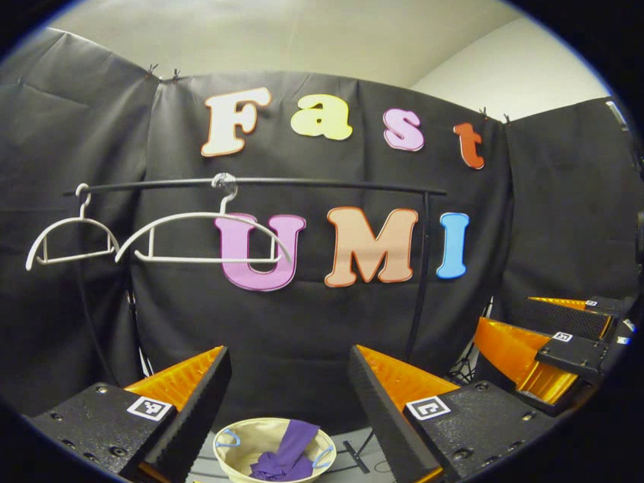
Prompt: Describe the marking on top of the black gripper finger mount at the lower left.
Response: It has a square black-and-white fiducial marker on it.

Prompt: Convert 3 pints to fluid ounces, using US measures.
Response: 48 US fluid ounces

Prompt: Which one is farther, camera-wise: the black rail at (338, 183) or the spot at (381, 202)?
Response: the spot at (381, 202)

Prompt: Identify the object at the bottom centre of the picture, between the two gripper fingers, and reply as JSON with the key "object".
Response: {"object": "cream-coloured basket with a purple cloth in it"}

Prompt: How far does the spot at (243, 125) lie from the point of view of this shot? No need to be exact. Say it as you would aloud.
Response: seventy-six centimetres

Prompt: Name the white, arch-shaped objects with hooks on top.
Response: They are white clothes hangers.

